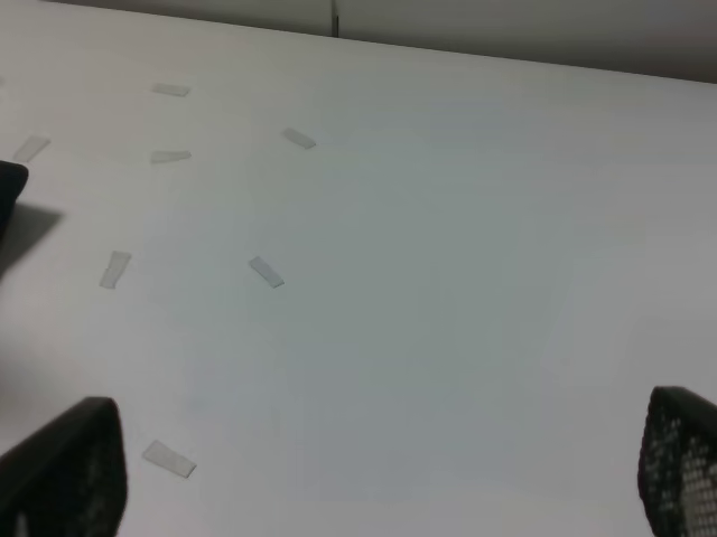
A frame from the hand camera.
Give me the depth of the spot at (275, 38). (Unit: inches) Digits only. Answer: 26.7
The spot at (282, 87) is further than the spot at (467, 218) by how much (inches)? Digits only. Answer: 4.1
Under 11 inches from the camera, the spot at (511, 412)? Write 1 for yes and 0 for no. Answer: 0
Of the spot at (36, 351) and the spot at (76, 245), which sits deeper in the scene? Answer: spot at (76, 245)
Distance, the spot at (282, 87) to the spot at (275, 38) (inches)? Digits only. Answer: 3.3
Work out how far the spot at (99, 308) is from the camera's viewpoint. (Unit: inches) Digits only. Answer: 17.1
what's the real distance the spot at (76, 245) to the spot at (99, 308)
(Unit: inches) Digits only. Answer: 2.4
